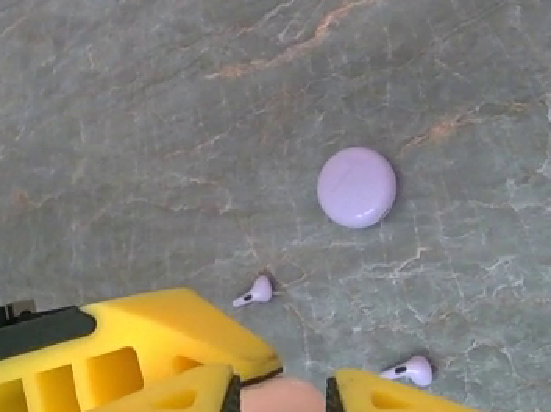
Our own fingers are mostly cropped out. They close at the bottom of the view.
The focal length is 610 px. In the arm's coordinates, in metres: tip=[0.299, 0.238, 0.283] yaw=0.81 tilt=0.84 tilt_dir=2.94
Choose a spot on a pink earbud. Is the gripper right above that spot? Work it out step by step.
Pink earbud: pixel (417, 370)
Where the gripper would land: (544, 335)
Error right in the picture ≈ -0.065 m
Error up in the picture ≈ -0.019 m
Picture right, in the arm's axes = (cos(yaw), sin(yaw)) = (cos(0.81), sin(0.81)) = (0.689, 0.724)
Picture up, in the arm's axes = (-sin(yaw), cos(yaw)) = (-0.724, 0.689)
Move = error right * picture right + error up * picture up = -0.065 * (0.689, 0.724) + (-0.019) * (-0.724, 0.689) = (-0.031, -0.060) m
New position = tip + move = (0.299, 0.238) + (-0.031, -0.060) = (0.268, 0.178) m
Length of the move = sqrt((-0.031)^2 + (-0.060)^2) = 0.068 m
Lined up (within 0.02 m)? 0.068 >= 0.02, so no
